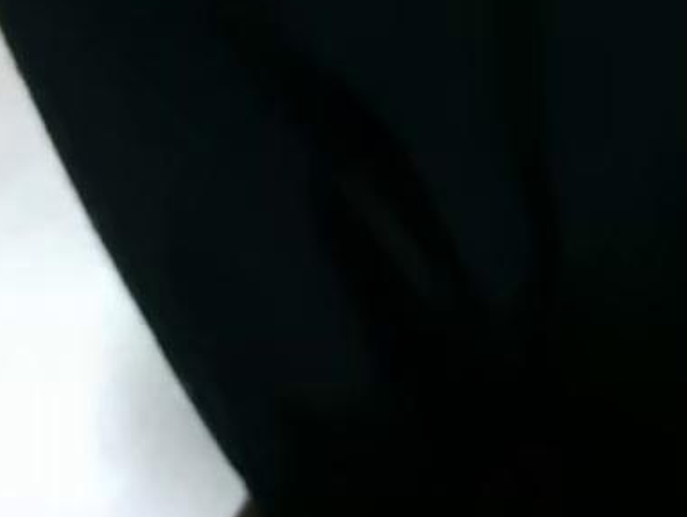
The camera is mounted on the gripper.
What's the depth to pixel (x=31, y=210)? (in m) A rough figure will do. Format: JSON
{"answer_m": 0.16}
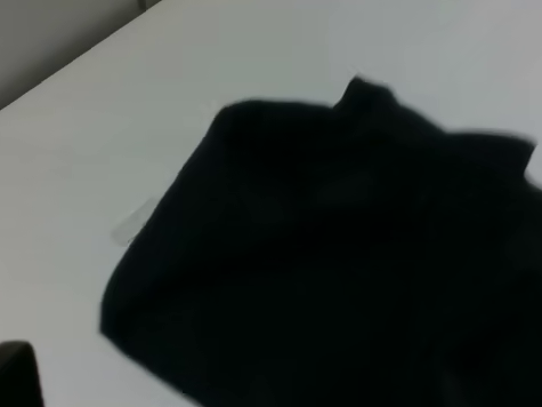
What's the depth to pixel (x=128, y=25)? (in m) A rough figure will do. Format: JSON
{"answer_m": 0.43}
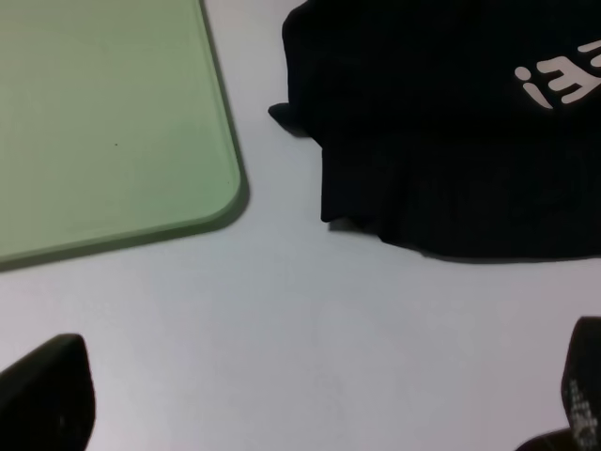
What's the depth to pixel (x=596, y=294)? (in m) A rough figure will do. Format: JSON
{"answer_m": 0.37}
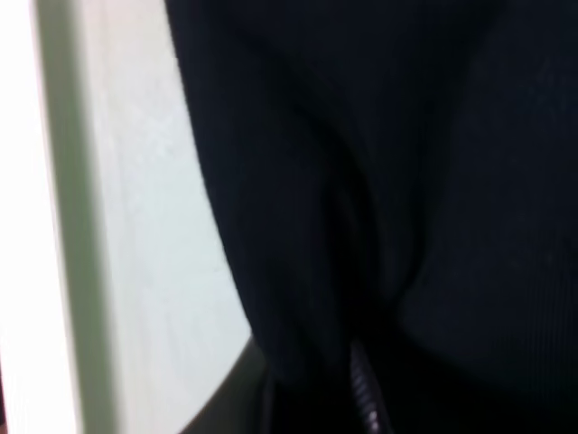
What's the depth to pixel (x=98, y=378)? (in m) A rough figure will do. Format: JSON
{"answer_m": 0.15}
